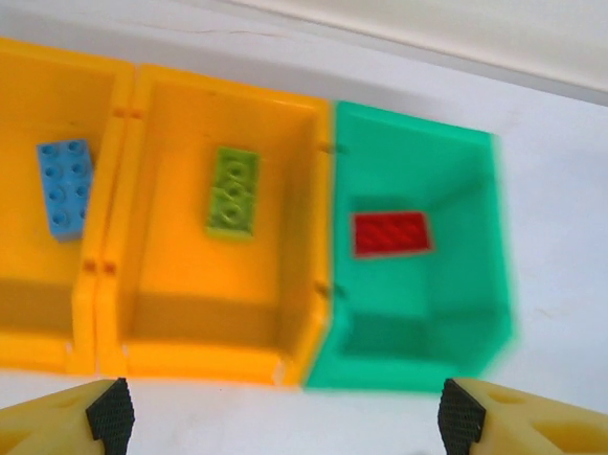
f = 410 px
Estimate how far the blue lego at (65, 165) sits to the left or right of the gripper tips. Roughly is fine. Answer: About 14 centimeters to the left.
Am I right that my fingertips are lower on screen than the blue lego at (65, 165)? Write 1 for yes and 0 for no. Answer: 1.
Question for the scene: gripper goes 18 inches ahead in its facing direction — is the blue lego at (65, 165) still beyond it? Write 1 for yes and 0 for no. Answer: 0
